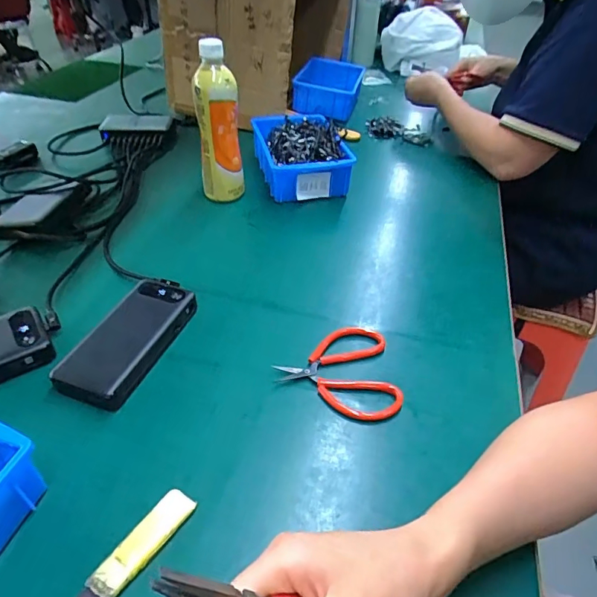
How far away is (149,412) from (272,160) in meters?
0.443

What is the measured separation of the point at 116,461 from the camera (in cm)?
38.2

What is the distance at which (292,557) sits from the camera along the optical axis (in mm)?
228

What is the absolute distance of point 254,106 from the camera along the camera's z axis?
938mm

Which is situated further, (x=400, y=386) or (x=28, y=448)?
(x=400, y=386)

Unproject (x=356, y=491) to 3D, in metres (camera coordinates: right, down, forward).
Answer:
(0.048, 0.158, 0.367)

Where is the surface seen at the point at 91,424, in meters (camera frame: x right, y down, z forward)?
(-0.188, 0.114, 0.406)

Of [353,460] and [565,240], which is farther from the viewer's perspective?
[565,240]

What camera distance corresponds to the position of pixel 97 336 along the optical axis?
0.458 meters

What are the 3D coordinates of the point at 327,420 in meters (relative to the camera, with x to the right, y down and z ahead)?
(0.027, 0.114, 0.418)

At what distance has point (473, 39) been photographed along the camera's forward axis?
1.294 meters

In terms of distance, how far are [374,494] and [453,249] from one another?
396mm

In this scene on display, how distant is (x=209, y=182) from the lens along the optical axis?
0.699 metres

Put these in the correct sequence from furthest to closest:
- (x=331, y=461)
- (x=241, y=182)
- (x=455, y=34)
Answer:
(x=455, y=34)
(x=241, y=182)
(x=331, y=461)

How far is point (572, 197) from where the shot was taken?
0.785 m

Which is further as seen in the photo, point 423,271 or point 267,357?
point 423,271

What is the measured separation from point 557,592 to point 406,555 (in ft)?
1.135

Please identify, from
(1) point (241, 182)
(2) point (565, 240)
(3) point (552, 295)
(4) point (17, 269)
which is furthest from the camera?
(3) point (552, 295)

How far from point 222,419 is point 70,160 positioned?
686 millimetres

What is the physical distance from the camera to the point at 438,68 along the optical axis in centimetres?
120.6

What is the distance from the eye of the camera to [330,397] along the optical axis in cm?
43.4

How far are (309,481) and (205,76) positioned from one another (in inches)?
20.39

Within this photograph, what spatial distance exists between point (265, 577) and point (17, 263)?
1.740 ft
